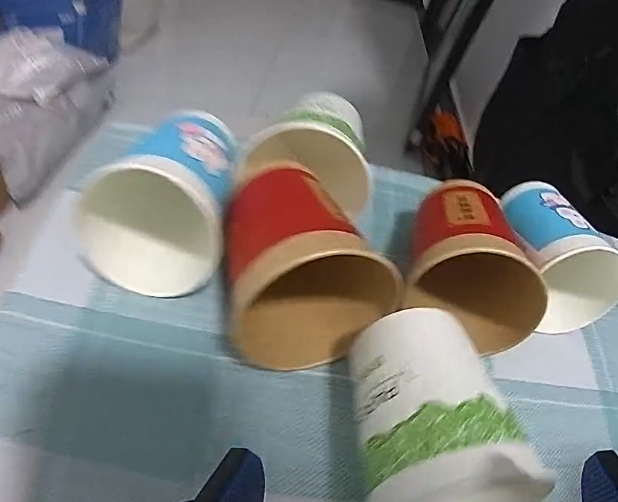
(1) farther from camera: the tablecloth at (139,397) or point (251,98)?
Solution: point (251,98)
(2) From where the camera is, is point (464,266) the more distant one compared to point (458,164)? Return a boolean.
Solution: false
(3) Estimate the true distance between point (251,98) and the tablecloth at (139,397). A rough figure will do. Write numbers in words.
Solution: one hundred ten centimetres
(4) Taking depth into account, what's the distance between point (464,266) and point (595,480)? A rough figure will do. Write numbers in words.
Solution: seventeen centimetres
(5) what depth is point (595,480) at
A rough figure will do. Write numbers in words.
Solution: eight centimetres
(6) depth of point (592,333) relative to point (212,388), how much more
A rough figure will do. Write numbers in words.
Solution: seven centimetres
(7) What distance separates point (490,399) from point (212,388)? A rough figure will do. Write numbers in words.
Solution: twelve centimetres
(8) distance from camera to point (490,399)? A rough figure will do. Write numbers in words.
Solution: fourteen centimetres
